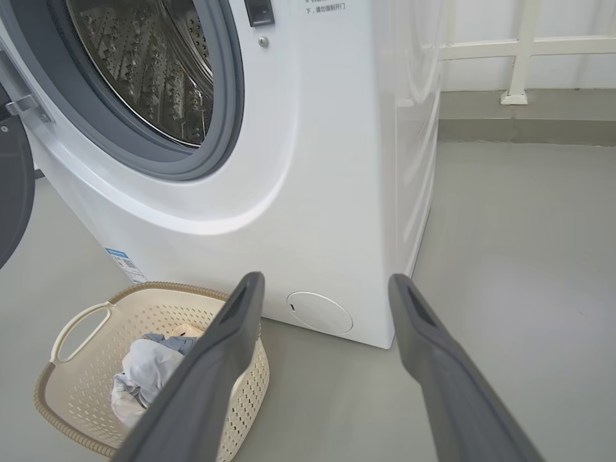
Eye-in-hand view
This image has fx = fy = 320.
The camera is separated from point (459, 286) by 52.2 centimeters.
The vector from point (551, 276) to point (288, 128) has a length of 50.2 centimeters.
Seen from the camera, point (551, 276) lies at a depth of 49.6 centimeters.
